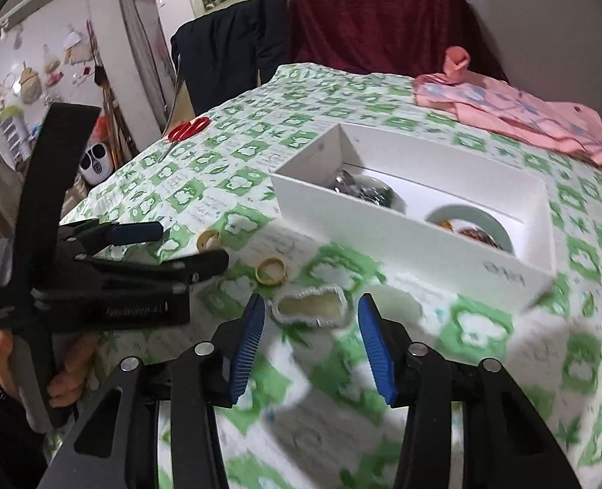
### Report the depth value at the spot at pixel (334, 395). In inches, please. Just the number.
4.3

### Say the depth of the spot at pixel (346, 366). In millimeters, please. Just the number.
119

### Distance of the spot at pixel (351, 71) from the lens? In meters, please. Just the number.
0.514

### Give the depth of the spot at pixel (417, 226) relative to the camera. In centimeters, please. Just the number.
12.1

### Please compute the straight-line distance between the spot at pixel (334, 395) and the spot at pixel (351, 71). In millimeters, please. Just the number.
647

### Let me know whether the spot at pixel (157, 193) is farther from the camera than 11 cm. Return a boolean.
True

